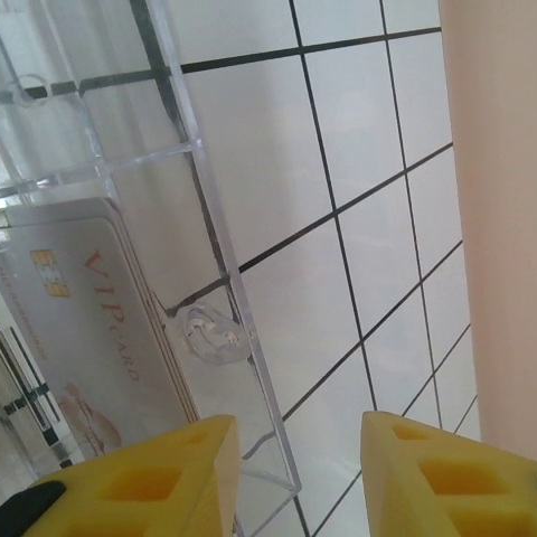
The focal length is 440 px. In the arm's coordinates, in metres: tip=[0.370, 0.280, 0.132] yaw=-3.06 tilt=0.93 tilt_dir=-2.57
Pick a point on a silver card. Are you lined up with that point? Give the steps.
Silver card: at (79, 324)
Where the gripper would land if lowered vertically: (67, 351)
Error right in the picture ≈ -0.027 m (as if seen from straight overhead; perspective puts the point's pixel right of the landing spot)
Error up in the picture ≈ 0.023 m
Picture right, in the arm's axes = (cos(yaw), sin(yaw)) = (cos(-3.06), sin(-3.06)) = (-0.997, -0.082)
Picture up, in the arm's axes = (-sin(yaw), cos(yaw)) = (0.082, -0.997)
Move = error right × picture right + error up × picture up = -0.027 × (-0.997, -0.082) + 0.023 × (0.082, -0.997) = (0.029, -0.021) m
Goal = tip + move = (0.370, 0.280) + (0.029, -0.021) = (0.399, 0.259) m
Length of the move = √(0.029² + (-0.021)²) = 0.036 m
Lined up (within 0.02 m)? 0.036 ≥ 0.02, so no
